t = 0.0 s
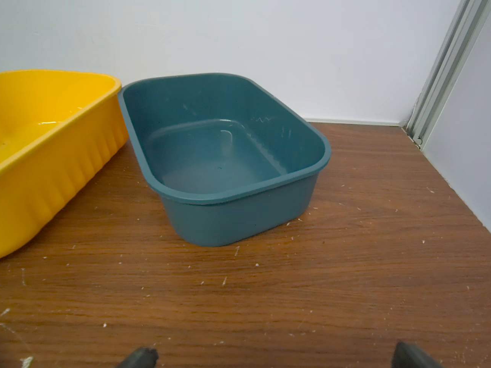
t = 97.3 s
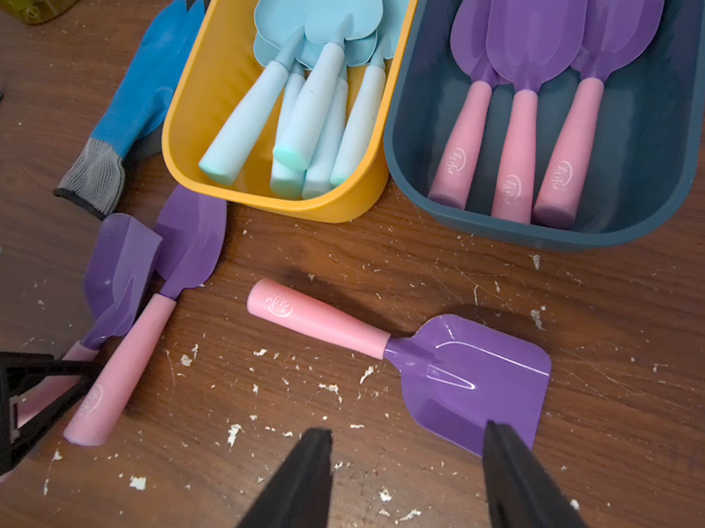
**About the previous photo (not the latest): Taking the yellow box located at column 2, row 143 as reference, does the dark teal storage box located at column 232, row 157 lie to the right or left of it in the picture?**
right

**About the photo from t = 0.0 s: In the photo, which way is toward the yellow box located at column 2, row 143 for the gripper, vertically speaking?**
up

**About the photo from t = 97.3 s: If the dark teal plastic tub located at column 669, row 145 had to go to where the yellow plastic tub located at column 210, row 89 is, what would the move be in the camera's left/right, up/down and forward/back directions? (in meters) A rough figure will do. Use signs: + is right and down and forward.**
-0.30, -0.06, +0.08

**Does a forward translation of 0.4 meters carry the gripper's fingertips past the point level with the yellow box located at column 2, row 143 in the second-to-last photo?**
yes

